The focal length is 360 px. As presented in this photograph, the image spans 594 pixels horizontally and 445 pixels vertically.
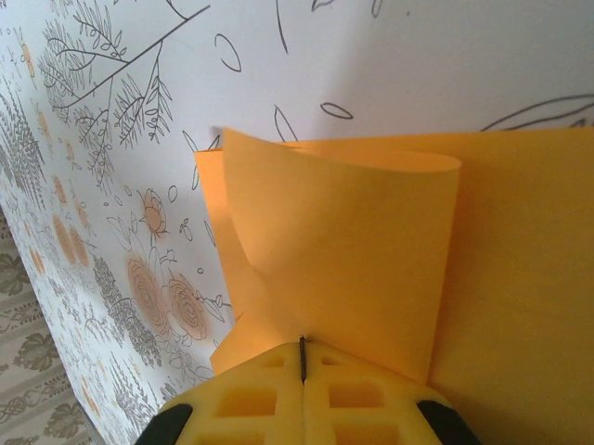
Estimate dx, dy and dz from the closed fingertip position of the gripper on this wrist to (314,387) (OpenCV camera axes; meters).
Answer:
(0.002, -0.005, -0.025)

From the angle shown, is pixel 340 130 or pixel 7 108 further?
pixel 7 108

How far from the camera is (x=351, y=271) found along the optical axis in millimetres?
71

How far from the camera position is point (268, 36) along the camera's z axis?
71 millimetres

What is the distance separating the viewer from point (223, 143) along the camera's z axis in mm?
91

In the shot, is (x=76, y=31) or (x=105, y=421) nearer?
(x=76, y=31)

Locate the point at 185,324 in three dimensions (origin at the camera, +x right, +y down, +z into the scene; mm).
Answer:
(-47, 43, 149)

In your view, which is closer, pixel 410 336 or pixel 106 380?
pixel 410 336

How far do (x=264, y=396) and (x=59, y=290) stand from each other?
0.383 meters

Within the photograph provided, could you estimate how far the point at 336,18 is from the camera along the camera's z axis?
5.9 centimetres

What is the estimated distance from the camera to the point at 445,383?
67 mm

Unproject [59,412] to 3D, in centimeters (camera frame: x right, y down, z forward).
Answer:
(-42.1, 33.3, 62.8)

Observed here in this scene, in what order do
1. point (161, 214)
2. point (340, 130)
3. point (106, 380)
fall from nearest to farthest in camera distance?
point (340, 130) < point (161, 214) < point (106, 380)

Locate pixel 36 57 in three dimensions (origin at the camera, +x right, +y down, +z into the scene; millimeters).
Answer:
(-134, -84, 182)

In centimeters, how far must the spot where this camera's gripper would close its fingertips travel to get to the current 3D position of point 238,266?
3.1

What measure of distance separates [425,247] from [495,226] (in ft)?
0.038

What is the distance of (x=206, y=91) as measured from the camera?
90mm

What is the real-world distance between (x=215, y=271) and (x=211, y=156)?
0.128 ft

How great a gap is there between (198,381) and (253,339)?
0.072 m

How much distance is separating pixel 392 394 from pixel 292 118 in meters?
0.056

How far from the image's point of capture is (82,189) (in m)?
0.195

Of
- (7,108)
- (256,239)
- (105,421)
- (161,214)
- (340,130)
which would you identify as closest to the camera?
(340,130)

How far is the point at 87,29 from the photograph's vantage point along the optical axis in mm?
129

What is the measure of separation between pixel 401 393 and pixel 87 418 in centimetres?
70.2

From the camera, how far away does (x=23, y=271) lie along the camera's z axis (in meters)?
0.574

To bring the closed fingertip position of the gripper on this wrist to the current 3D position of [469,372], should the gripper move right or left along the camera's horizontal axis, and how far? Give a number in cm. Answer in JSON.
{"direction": "right", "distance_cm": 2.8}

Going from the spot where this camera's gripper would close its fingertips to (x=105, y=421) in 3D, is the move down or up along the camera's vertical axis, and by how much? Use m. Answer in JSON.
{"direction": "down", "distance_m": 0.205}
